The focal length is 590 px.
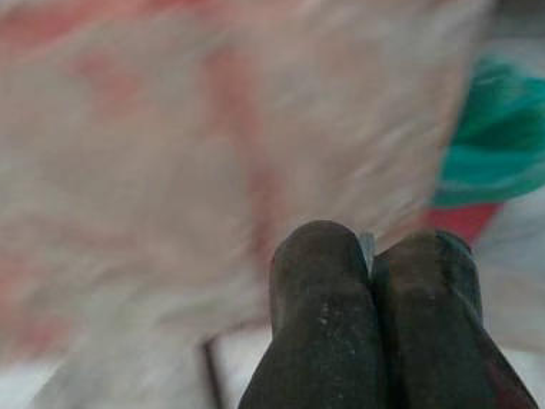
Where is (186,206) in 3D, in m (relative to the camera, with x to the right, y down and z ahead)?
(-0.064, 0.002, 0.446)

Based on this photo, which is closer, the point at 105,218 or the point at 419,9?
the point at 419,9

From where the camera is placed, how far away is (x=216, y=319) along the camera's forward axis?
57.9cm

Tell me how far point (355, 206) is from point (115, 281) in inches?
8.39

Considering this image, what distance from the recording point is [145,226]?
1.494ft

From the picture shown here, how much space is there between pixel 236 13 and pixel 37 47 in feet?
0.357

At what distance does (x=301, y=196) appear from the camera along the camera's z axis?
0.460m

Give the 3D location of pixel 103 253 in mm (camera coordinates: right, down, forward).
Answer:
(-133, 39, 471)

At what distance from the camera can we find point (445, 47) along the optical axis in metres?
0.370

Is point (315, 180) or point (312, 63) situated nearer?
point (312, 63)

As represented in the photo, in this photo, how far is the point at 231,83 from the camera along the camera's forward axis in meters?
0.366

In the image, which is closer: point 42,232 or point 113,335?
point 42,232

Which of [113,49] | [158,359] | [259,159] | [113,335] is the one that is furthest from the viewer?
[158,359]

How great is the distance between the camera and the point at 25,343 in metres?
0.553

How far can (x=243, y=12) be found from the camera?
33.1cm

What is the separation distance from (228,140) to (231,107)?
29mm

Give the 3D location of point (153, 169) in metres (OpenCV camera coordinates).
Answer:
(-0.081, -0.024, 0.411)

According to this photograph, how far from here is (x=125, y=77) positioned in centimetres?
35.1

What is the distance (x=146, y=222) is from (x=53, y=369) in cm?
49.2

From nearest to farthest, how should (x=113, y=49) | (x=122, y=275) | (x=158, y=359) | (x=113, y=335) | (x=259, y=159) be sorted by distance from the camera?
(x=113, y=49) < (x=259, y=159) < (x=122, y=275) < (x=113, y=335) < (x=158, y=359)

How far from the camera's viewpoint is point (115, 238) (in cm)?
46.0

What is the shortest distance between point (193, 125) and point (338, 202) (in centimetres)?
14.4
